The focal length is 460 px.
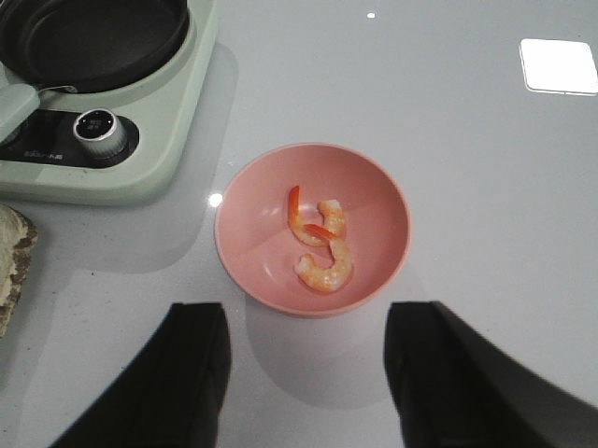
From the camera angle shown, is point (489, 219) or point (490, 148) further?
point (490, 148)

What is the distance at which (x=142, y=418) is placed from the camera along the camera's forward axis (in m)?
0.077

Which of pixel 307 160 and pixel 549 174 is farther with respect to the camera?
pixel 549 174

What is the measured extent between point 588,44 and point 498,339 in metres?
0.350

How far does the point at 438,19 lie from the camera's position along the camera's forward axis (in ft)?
1.682

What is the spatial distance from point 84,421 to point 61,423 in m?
0.284

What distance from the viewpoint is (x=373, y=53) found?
1.600ft

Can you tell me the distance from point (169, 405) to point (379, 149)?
1.207 ft

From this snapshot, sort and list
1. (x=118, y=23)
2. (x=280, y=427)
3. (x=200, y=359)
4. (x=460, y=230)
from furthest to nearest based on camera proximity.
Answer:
(x=118, y=23), (x=460, y=230), (x=280, y=427), (x=200, y=359)

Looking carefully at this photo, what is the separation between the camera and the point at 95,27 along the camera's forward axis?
43.4cm

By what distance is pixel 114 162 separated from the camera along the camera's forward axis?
0.345 meters

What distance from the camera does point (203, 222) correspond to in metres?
0.387

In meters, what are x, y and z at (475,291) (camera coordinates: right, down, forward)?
(0.135, 0.059, 0.350)

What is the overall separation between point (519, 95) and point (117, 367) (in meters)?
0.429

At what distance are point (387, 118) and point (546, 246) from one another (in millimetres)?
178

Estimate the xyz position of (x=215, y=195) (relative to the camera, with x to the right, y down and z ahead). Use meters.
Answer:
(-0.070, -0.016, 0.400)

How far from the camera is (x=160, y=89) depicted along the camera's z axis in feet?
1.258

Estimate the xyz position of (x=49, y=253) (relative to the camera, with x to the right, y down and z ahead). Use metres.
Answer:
(-0.200, 0.032, 0.375)

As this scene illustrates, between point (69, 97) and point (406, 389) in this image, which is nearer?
point (406, 389)

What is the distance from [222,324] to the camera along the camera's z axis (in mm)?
110

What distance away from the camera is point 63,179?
34.0cm

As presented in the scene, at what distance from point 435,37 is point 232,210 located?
317 millimetres

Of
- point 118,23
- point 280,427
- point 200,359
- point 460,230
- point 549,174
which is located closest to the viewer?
point 200,359
